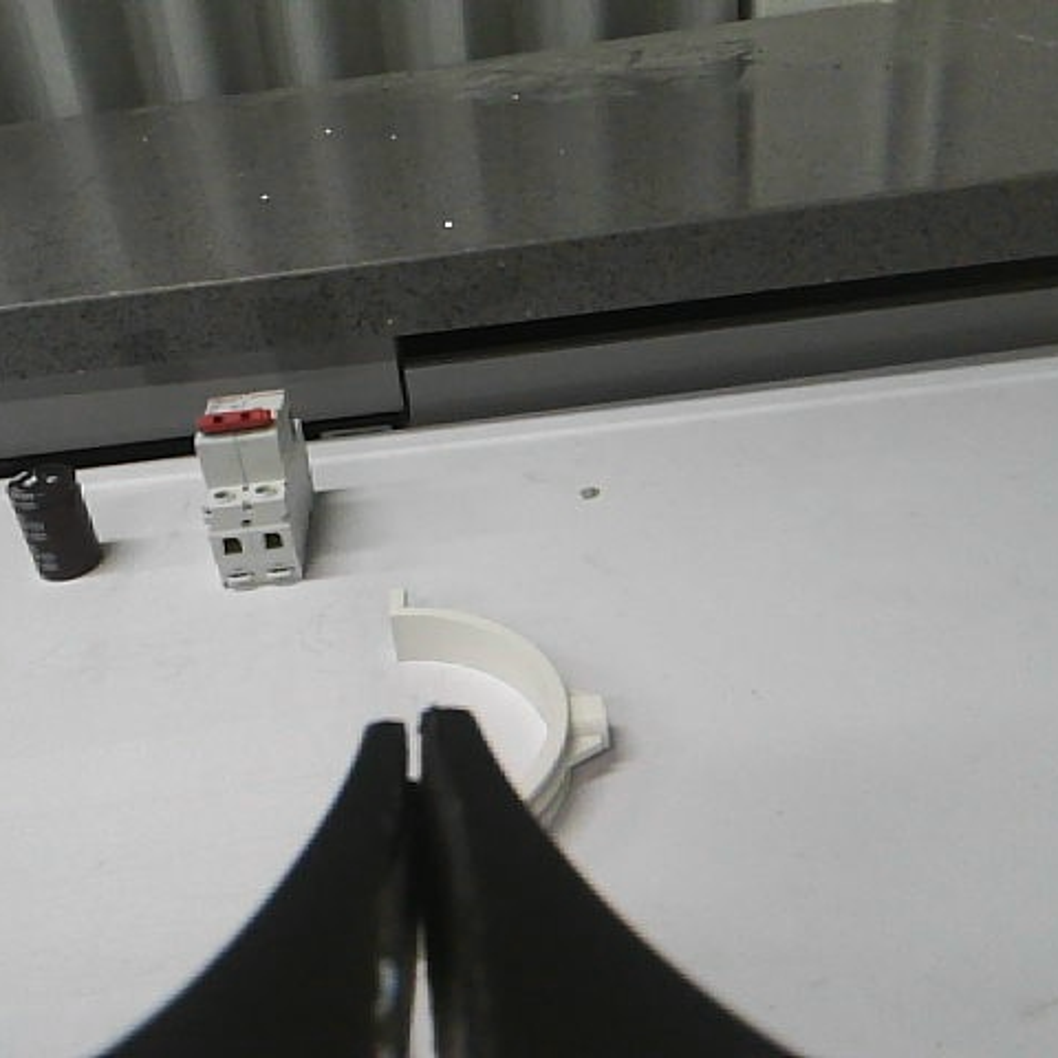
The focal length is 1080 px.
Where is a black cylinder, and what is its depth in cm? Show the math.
Pixel: (54, 525)
Endpoints: (35, 465), (74, 578)
Apparent size = √((74 - 35)² + (578 - 465)²) = 120 px
Physical size ≈ 5.4 cm
Depth = focal length · physical size / apparent size = 1080 · 5.4 / 120 = 48.6 cm
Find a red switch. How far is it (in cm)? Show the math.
Pixel: (254, 490)
Endpoints: (245, 393), (267, 585)
Apparent size = √((267 - 245)² + (585 - 393)²) = 193 px
Physical size ≈ 8.5 cm
Depth = focal length · physical size / apparent size = 1080 · 8.5 / 193 = 47.6 cm
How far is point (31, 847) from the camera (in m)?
0.35
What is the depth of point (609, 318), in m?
0.58
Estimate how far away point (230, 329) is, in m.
0.55
